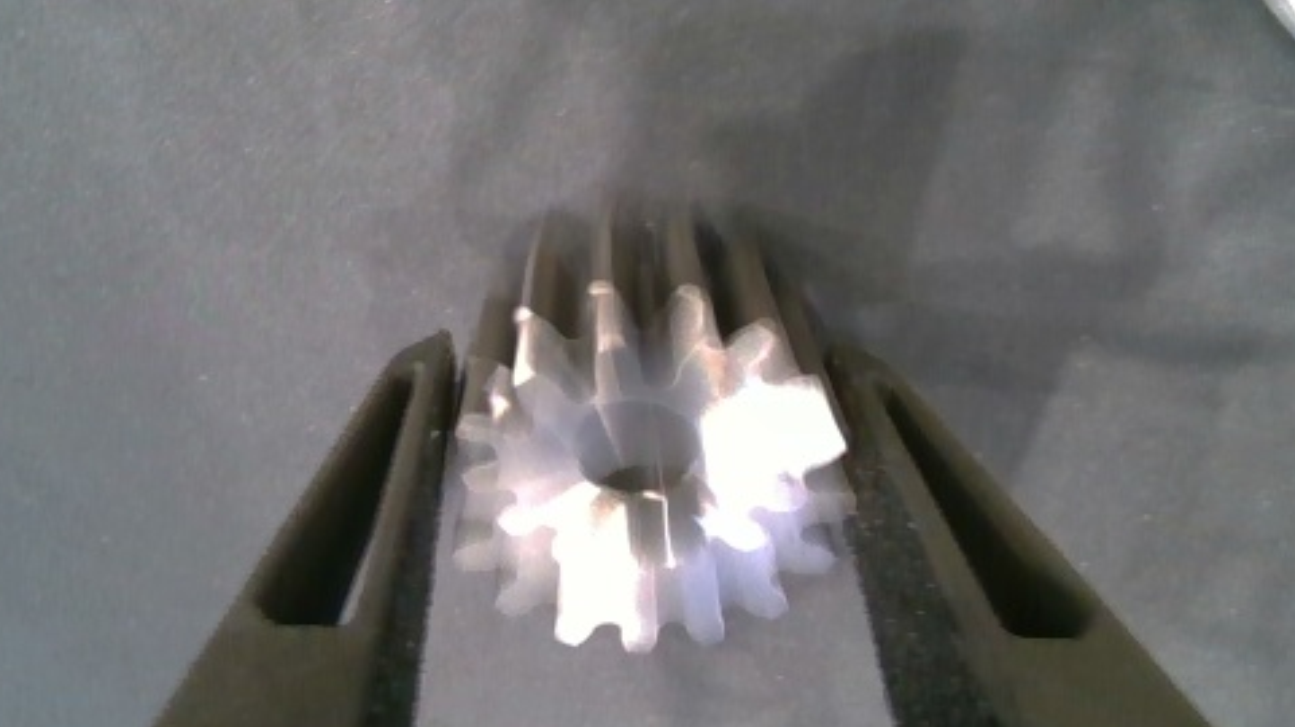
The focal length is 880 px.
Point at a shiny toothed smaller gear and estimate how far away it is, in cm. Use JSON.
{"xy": [650, 437], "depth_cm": 10.8}
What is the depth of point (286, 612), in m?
0.080
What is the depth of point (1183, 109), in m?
0.112
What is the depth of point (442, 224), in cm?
13.3
